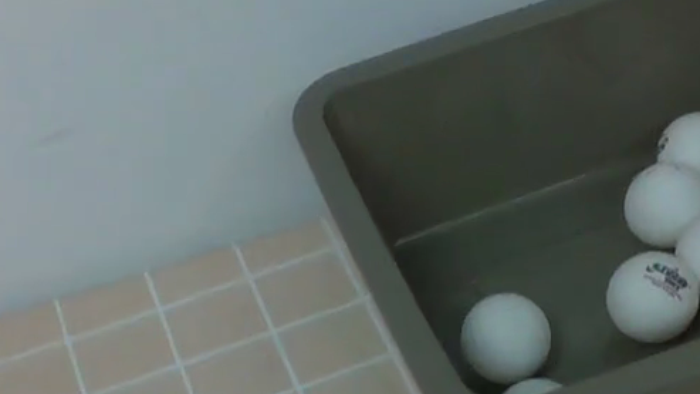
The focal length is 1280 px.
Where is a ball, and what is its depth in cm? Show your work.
Pixel: (668, 192)
Edge pixels: (632, 232), (693, 173)
Apparent size = √((693 - 632)² + (232 - 173)²) = 85 px
Real size ≈ 3.9 cm
Distance = focal length · real size / apparent size = 1280 · 3.9 / 85 = 58.7 cm
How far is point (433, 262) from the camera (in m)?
0.650
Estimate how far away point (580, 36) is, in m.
0.618
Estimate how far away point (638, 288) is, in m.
0.574
